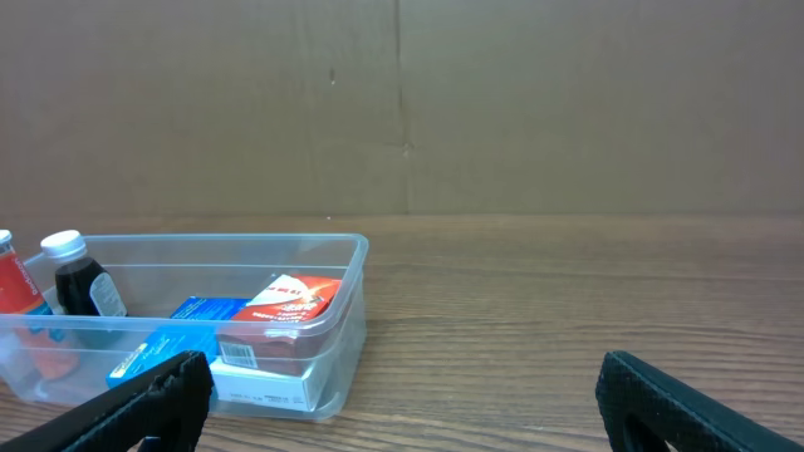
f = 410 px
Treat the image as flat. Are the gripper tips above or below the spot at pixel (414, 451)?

The gripper tips appear above the spot at pixel (414, 451) in the image.

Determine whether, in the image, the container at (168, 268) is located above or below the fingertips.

In the image, the container at (168, 268) is above the fingertips.

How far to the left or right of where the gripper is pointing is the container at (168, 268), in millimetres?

Lining my fingers up with the container at (168, 268) takes a sideways move of 241 mm to the left.

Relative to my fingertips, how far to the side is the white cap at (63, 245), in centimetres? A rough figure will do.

The horizontal offset in the image from the tool tip to the white cap at (63, 245) is 31 cm to the left.

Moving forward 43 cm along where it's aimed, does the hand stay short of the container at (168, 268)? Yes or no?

no

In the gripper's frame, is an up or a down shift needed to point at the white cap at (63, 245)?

In the tool frame, the vertical direction toward the white cap at (63, 245) is down.

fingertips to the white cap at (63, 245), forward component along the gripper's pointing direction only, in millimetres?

The axial distance from the jaws to the white cap at (63, 245) is 258 mm.

